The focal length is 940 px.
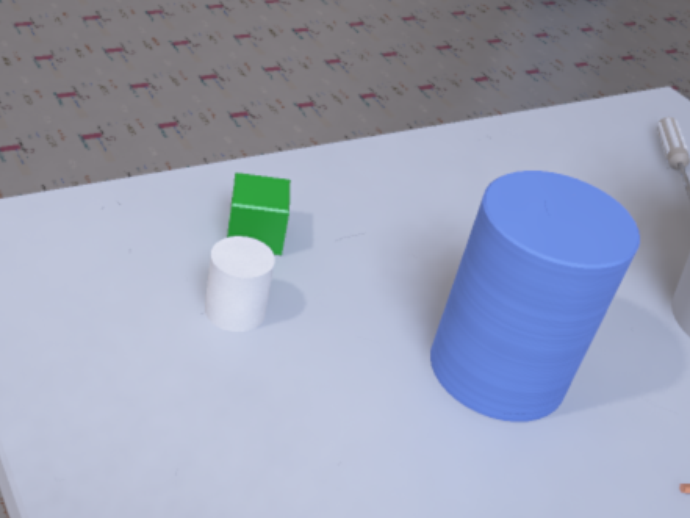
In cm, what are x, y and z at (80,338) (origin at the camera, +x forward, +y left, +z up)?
(39.3, 11.2, -3.4)

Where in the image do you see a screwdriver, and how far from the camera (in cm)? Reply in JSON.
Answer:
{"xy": [676, 155], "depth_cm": 58.5}

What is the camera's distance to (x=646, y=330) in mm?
466

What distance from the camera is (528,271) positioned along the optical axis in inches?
13.96

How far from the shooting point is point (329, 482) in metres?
0.36

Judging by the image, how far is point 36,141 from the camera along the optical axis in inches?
75.18

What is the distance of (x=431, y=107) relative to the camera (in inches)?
90.90

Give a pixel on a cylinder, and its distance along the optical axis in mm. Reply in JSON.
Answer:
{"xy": [238, 284], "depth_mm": 396}

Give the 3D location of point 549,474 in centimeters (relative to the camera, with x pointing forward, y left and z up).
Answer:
(38.4, -8.2, -8.7)

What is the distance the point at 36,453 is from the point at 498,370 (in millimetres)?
183

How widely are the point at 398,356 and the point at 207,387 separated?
0.09 metres

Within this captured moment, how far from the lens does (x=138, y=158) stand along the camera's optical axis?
1927mm

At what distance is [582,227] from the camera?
1.204 ft

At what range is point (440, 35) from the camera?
2631mm
